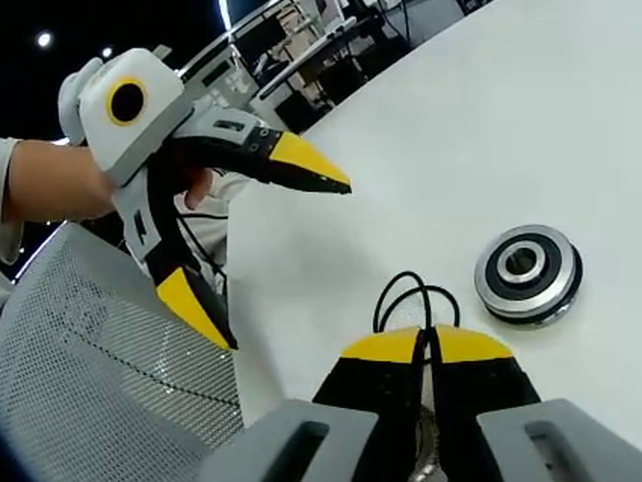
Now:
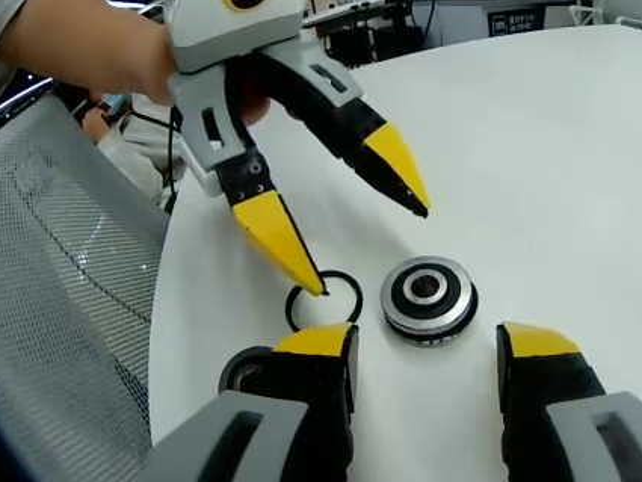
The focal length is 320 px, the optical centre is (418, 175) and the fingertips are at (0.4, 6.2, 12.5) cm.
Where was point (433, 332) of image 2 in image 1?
[543, 309]
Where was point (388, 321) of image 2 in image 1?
[490, 310]
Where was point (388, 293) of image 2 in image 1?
[483, 281]
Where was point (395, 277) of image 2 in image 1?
[485, 262]
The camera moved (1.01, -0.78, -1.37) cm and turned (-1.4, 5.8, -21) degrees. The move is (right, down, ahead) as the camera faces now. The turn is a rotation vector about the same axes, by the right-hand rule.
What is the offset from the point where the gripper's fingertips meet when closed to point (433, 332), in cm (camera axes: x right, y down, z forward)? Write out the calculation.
In image 1: (543, 309)
Lens distortion: too large to triangulate
Depth by eye ≈ 12.3 cm
Right of the camera ≈ 0.6 cm
Down from the camera ≈ 6.6 cm
Offset = (right, down, depth) − fingertips = (0.6, 6.6, 12.3) − (0.4, 6.2, 12.5) = (0.2, 0.4, -0.2) cm
Would closing now pinch that exact spot? yes
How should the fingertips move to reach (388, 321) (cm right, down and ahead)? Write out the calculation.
In image 1: (490, 310)
Lens distortion: too large to triangulate
Depth by eye ≈ 13.4 cm
Right of the camera ≈ -1.3 cm
Down from the camera ≈ 6.6 cm
Offset = (right, down, depth) − fingertips = (-1.3, 6.6, 13.4) − (0.4, 6.2, 12.5) = (-1.7, 0.4, 0.9) cm
Would closing now pinch that exact spot? maybe
